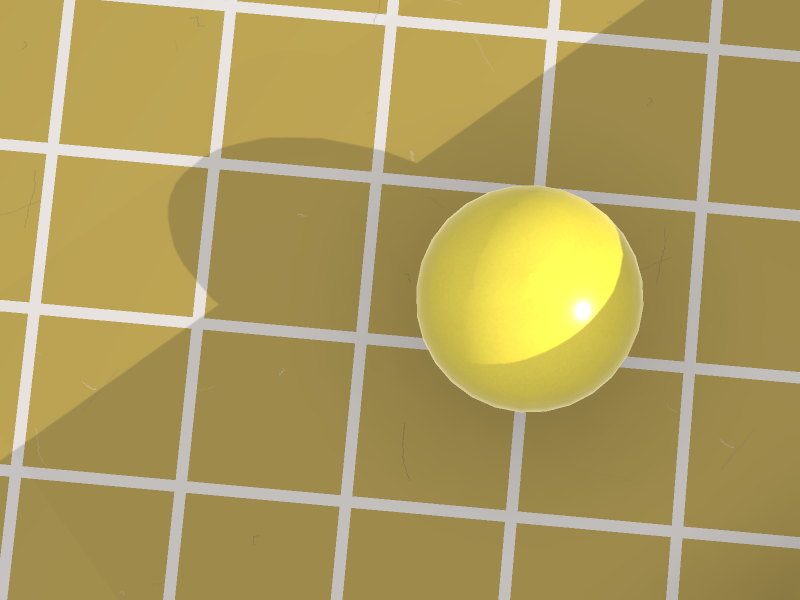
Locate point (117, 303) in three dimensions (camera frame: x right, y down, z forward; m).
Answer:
(-0.073, 0.001, 0.773)

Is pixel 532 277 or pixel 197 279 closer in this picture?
pixel 532 277

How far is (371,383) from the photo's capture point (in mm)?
769

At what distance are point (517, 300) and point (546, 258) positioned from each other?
0.041ft

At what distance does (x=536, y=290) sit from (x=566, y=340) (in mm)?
14

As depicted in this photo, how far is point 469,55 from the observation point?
78.4cm

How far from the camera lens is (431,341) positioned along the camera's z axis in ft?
2.411

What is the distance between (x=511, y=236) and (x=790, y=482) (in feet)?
0.347

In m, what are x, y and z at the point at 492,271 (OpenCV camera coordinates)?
(0.022, -0.007, 0.718)

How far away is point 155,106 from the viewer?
0.781 meters

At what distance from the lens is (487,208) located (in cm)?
73.0

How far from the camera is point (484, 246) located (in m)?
0.721

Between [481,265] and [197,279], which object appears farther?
[197,279]

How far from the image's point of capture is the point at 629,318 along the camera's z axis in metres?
0.730

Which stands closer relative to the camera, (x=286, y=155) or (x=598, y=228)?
(x=598, y=228)

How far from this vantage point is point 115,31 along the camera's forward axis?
0.785 metres

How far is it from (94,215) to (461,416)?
0.109m
